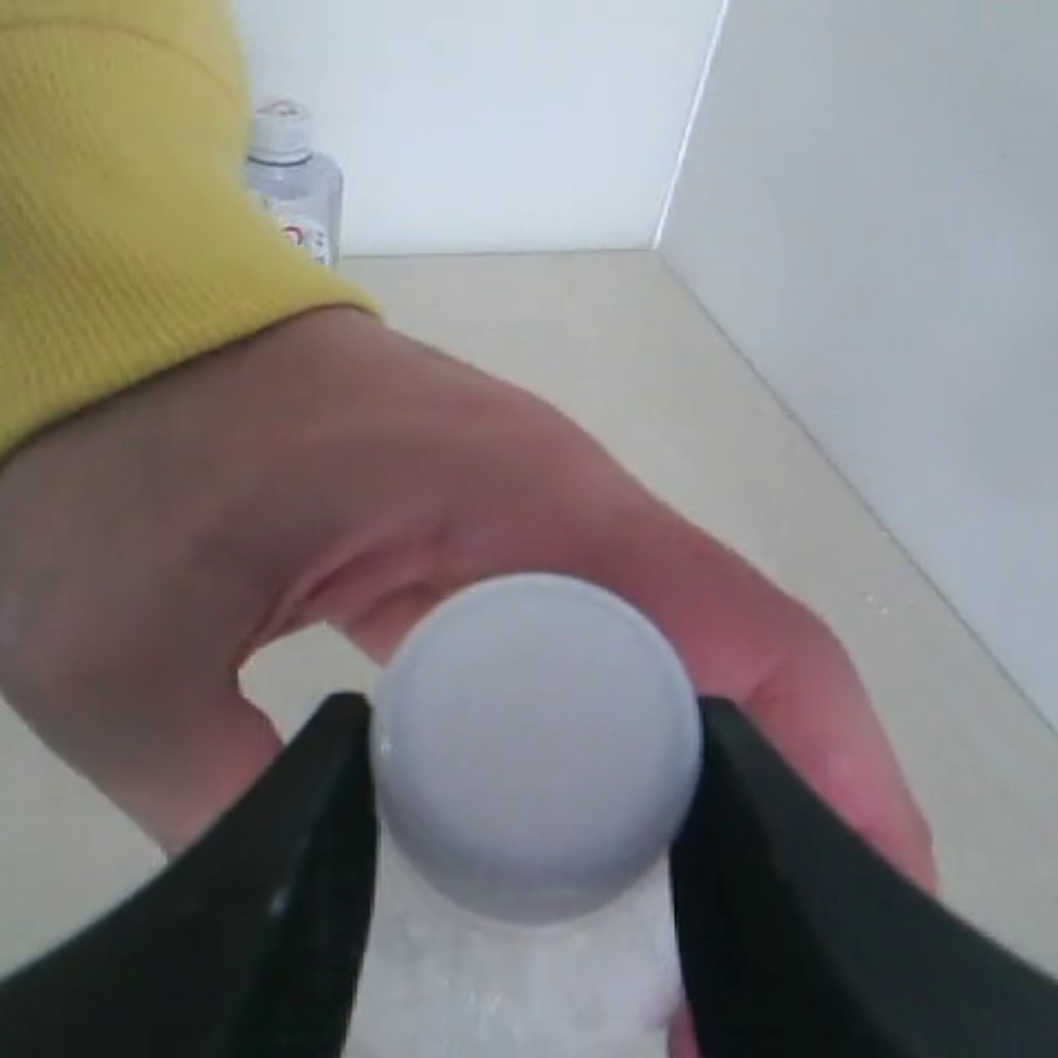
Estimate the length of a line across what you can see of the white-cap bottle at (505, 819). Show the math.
Actual size ≈ 2.7 cm
Edges: (380, 811), (675, 831)
Apparent size = √((675 − 380)² + (831 − 811)²) = 296 px
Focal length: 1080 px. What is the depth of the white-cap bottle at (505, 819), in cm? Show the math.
Distance = focal length × actual size / apparent size = 1080 × 2.7 / 296 = 9.9 cm
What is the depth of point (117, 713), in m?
0.14
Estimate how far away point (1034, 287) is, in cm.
58.5
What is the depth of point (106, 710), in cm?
13.6
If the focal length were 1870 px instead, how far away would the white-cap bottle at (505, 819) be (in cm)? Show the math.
Distance = focal length × actual size / apparent size = 1870 × 2.7 / 296 = 17.1 cm
